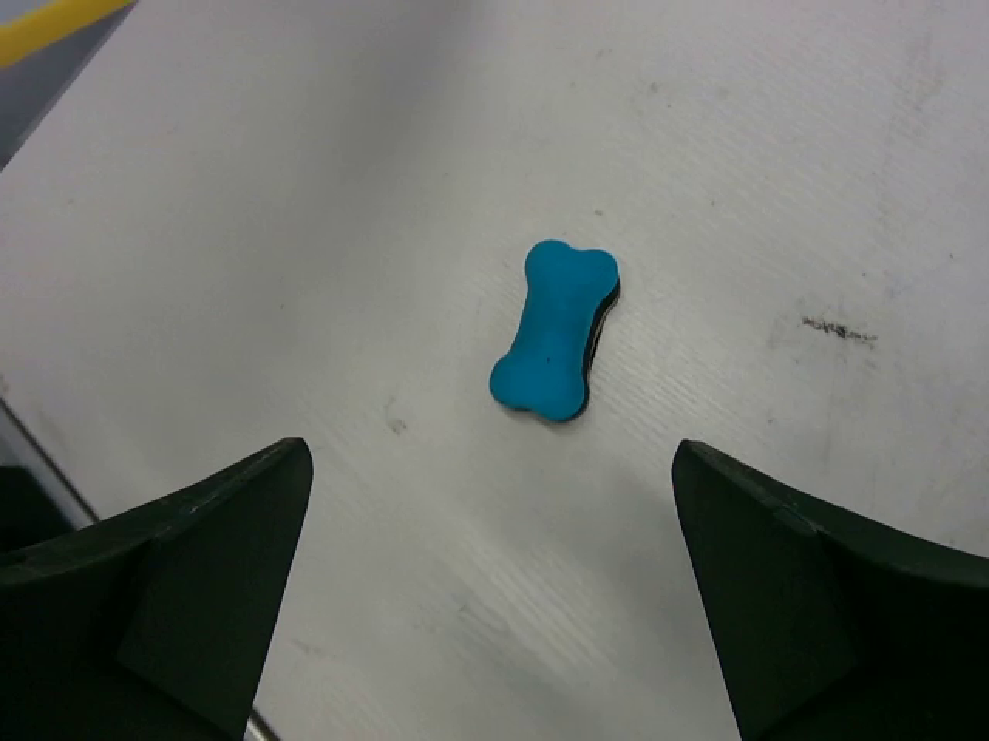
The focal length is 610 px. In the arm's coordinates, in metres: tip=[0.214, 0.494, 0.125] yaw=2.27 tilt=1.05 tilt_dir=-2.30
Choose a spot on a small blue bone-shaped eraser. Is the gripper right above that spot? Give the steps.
Small blue bone-shaped eraser: pixel (557, 328)
Where the gripper would land: (549, 455)
Offset right in the image ≈ 0.007 m
Offset up in the image ≈ 0.050 m
Image right, in the arm's axes = (cos(yaw), sin(yaw)) = (cos(2.27), sin(2.27)) = (-0.644, 0.765)
Image up, in the arm's axes = (-sin(yaw), cos(yaw)) = (-0.765, -0.644)
Move = offset right · image right + offset up · image up = 0.007 · (-0.644, 0.765) + 0.050 · (-0.765, -0.644) = (-0.043, -0.027) m
Goal = tip + move = (0.214, 0.494) + (-0.043, -0.027) = (0.171, 0.467) m
Distance to move = √((-0.043)² + (-0.027)²) = 0.051 m
Lined up (within 0.02 m)? 0.051 ≥ 0.02, so no
